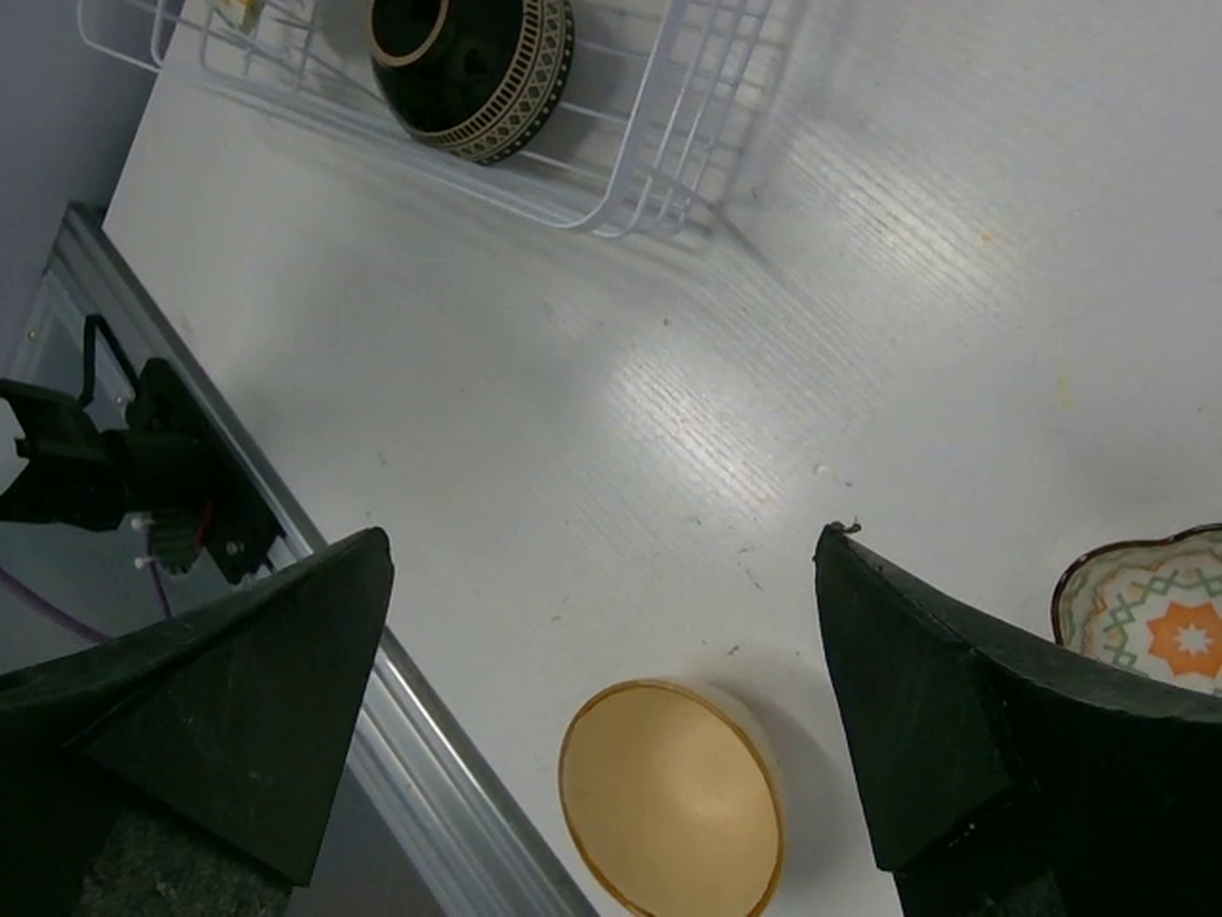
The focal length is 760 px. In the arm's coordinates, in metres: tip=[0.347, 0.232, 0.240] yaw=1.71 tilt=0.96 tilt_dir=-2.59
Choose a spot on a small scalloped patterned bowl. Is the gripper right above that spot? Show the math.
Small scalloped patterned bowl: pixel (1135, 602)
Where the gripper would land: (863, 484)
Offset right in the picture ≈ 0.105 m
Offset up in the picture ≈ -0.043 m
Picture right, in the arm's axes = (cos(yaw), sin(yaw)) = (cos(1.71), sin(1.71)) = (-0.139, 0.990)
Picture up, in the arm's axes = (-sin(yaw), cos(yaw)) = (-0.990, -0.139)
Move = offset right × picture right + offset up × picture up = 0.105 × (-0.139, 0.990) + (-0.043) × (-0.990, -0.139) = (0.028, 0.110) m
New position = tip + move = (0.347, 0.232) + (0.028, 0.110) = (0.375, 0.342) m
Distance to move = √(0.028² + 0.110²) = 0.114 m
Lined up (within 0.02 m)? 0.114 ≥ 0.02, so no
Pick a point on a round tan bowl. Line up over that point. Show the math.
Round tan bowl: pixel (669, 782)
Where the gripper would land: (863, 484)
Offset right in the picture ≈ -0.093 m
Offset up in the picture ≈ -0.156 m
Picture right, in the arm's axes = (cos(yaw), sin(yaw)) = (cos(1.71), sin(1.71)) = (-0.139, 0.990)
Picture up, in the arm's axes = (-sin(yaw), cos(yaw)) = (-0.990, -0.139)
Move = offset right × picture right + offset up × picture up = -0.093 × (-0.139, 0.990) + (-0.156) × (-0.990, -0.139) = (0.167, -0.070) m
New position = tip + move = (0.347, 0.232) + (0.167, -0.070) = (0.514, 0.162) m
Distance to move = √(0.167² + (-0.070)²) = 0.181 m
Already lined up (within 0.02 m)? 0.181 ≥ 0.02, so no
